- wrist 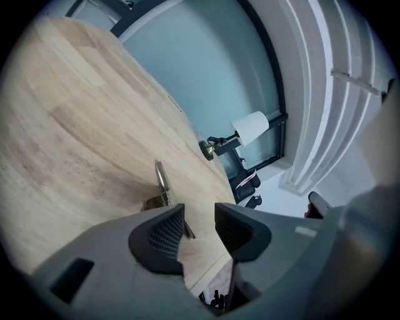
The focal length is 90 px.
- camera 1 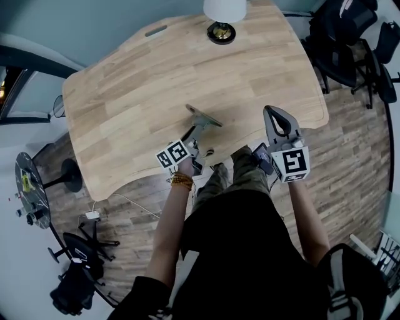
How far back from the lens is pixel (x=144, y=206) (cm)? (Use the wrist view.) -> 12.1 cm.
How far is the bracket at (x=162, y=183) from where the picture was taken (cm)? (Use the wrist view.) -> 16.6 cm.
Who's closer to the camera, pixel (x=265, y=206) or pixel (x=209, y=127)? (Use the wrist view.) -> Pixel (x=209, y=127).
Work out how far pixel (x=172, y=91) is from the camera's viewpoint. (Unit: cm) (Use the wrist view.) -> 74.8 cm.
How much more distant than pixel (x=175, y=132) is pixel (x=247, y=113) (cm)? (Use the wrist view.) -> 63.4 cm.
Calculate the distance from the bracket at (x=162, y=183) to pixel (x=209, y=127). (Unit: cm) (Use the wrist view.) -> 100.3 cm.
